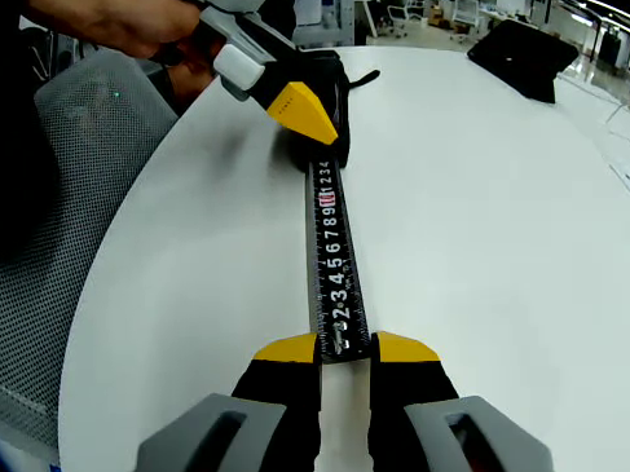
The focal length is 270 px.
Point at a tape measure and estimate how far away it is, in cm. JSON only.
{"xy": [339, 316], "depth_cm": 11.6}
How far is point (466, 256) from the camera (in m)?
0.16
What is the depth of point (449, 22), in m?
3.67
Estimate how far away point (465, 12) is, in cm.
333.0
